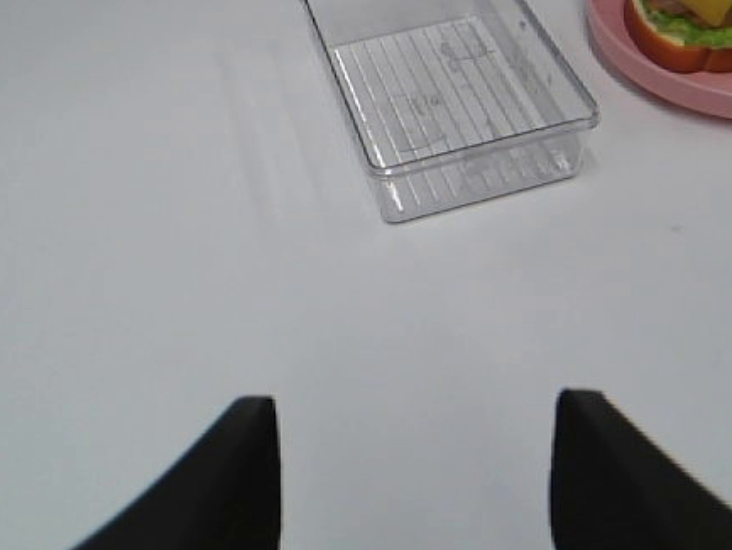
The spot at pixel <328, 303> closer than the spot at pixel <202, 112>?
Yes.
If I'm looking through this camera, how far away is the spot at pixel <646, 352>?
About 40.9 centimeters.
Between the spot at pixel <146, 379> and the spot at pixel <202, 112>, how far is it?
About 20.1 centimeters.
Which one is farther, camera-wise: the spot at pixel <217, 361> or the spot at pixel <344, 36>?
The spot at pixel <344, 36>.
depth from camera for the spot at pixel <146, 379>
About 42.6 centimeters.
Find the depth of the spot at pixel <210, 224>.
About 48.8 centimeters.
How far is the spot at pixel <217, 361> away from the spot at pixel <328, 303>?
About 6.4 centimeters.
